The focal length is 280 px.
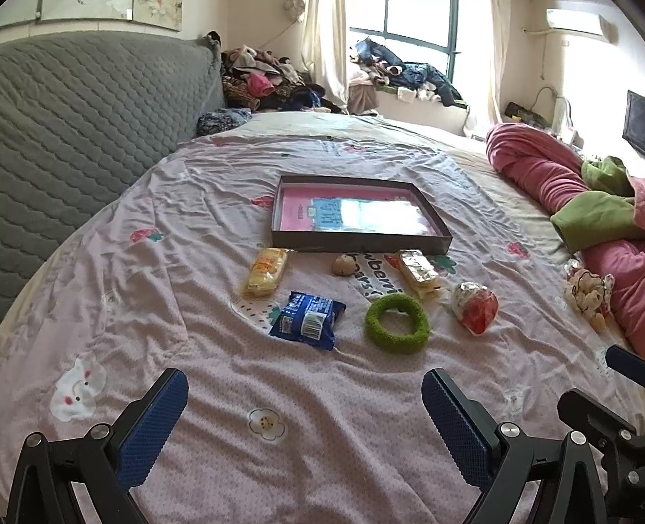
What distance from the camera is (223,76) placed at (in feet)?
5.037

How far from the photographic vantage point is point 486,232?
21.06 inches

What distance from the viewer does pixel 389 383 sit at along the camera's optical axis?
0.248 metres

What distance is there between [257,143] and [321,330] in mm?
814

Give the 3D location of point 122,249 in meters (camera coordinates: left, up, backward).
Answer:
(0.339, 0.029, -0.390)

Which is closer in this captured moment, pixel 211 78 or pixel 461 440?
pixel 461 440

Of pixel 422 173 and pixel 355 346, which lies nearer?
pixel 355 346

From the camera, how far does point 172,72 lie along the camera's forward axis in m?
0.885

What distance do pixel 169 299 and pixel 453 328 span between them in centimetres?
36.0

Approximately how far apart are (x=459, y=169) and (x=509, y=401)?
79.8 cm

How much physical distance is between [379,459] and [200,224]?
1.504ft

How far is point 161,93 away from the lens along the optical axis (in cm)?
82.4

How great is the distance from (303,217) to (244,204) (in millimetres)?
130

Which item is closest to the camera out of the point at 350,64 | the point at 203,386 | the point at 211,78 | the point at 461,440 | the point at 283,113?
the point at 461,440

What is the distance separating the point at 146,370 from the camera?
23.4 cm

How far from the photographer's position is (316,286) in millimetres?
371

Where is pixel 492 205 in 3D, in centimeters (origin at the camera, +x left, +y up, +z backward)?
(-45.8, 16.1, -64.8)

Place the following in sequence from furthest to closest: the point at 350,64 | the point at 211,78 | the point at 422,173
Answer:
the point at 350,64 → the point at 211,78 → the point at 422,173

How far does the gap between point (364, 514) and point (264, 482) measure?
0.086 m

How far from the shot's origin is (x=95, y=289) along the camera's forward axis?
1.037 feet

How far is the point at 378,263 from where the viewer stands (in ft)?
1.388

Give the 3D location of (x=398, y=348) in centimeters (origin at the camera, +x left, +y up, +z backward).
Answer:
(-8.0, -8.8, -27.3)

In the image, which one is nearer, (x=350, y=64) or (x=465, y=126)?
(x=350, y=64)
